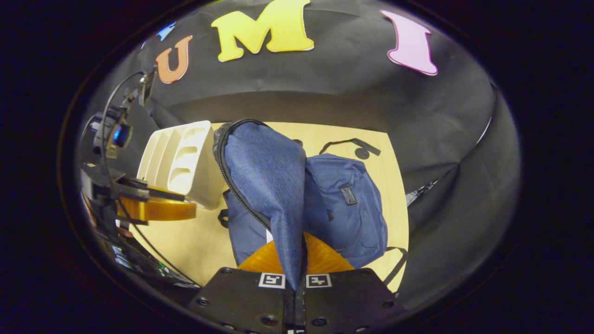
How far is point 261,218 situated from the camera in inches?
4.52

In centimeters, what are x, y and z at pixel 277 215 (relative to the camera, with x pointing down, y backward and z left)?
(2.6, -10.0, 1.1)

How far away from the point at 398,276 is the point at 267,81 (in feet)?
2.690

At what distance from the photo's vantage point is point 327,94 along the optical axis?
0.432 metres

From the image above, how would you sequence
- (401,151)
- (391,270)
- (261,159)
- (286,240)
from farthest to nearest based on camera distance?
(401,151), (391,270), (261,159), (286,240)

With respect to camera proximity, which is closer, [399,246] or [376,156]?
[399,246]

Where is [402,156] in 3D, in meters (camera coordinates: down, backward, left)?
(-0.138, -0.596, -0.521)

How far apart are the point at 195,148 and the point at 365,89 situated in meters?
0.564

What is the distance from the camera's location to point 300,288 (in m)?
0.065

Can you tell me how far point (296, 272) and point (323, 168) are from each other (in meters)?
0.344

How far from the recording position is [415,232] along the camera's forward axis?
71.9 centimetres

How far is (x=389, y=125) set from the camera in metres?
0.500

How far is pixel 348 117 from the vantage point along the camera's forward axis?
0.520 m

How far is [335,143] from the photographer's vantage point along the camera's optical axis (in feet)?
1.764

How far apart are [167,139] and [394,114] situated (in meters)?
0.891

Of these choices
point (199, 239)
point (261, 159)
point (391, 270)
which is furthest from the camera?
point (199, 239)

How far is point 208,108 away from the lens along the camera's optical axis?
0.563 meters

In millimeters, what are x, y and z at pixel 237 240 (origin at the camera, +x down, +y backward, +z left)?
(170, -341, 142)

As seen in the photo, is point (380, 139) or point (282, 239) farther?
point (380, 139)

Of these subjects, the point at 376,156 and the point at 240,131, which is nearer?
the point at 240,131

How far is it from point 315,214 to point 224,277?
29.5 centimetres

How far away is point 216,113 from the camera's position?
598 millimetres

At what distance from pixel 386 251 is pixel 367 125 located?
1.736 feet
